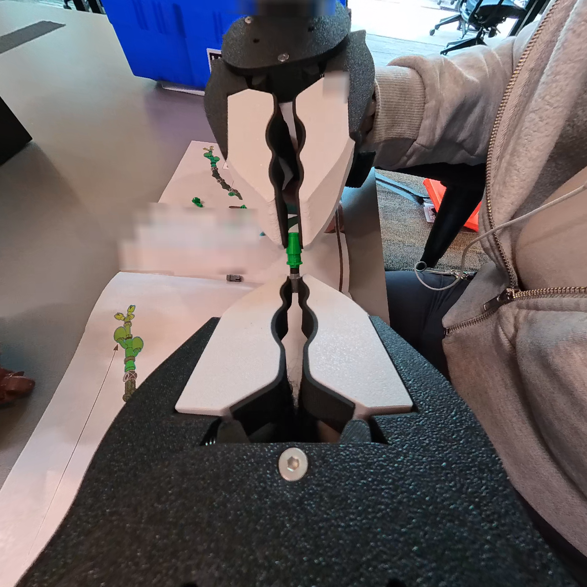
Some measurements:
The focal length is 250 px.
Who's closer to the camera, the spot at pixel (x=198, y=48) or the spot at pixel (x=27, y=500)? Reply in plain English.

The spot at pixel (x=27, y=500) sits closer.

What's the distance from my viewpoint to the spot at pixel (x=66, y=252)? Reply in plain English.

The depth is 192 millimetres.

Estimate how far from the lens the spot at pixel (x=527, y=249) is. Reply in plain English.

Maybe 180 millimetres.

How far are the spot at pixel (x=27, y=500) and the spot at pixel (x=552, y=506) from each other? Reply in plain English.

roughly 317 millimetres

